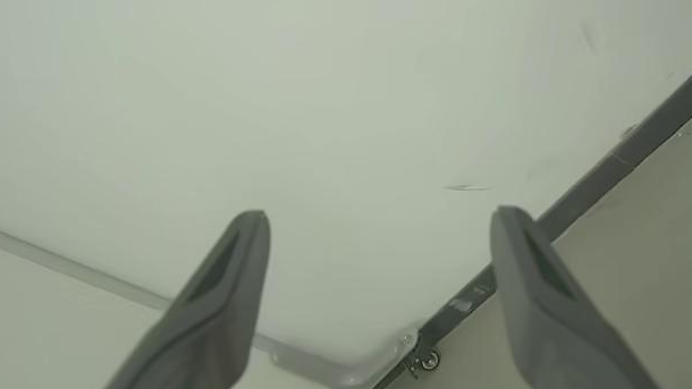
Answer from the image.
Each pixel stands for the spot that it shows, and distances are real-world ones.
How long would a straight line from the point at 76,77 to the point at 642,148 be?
roughly 78.7 cm
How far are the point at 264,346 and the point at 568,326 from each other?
roughly 104.2 cm
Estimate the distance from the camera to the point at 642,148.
roughly 78.0 cm
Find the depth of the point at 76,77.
roughly 77.3 cm
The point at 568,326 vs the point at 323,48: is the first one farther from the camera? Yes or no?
no
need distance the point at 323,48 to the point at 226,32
roughly 12.5 cm
